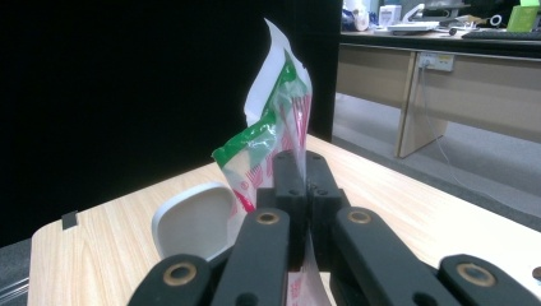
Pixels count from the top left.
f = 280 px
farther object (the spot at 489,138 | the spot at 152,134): spot at 489,138
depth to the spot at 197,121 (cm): 83
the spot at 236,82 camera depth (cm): 85
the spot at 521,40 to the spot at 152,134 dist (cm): 130
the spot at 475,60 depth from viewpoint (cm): 127
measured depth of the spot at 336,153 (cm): 63
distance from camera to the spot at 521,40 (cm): 99
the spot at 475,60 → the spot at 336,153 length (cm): 112
